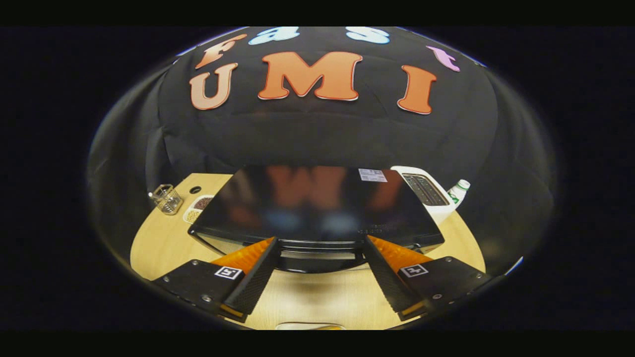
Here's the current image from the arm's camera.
What is the Euclidean distance between the spot at pixel 215,233 and the spot at pixel 209,267?
Options: 14 cm | 26 cm | 4 cm | 7 cm
14 cm
What is the Euclidean distance between the spot at pixel 395,147 and the spot at pixel 290,150?
Options: 32 cm | 45 cm
45 cm
What is the Euclidean distance between the spot at pixel 311,80 and the spot at pixel 242,221?
Options: 28 cm | 56 cm
56 cm
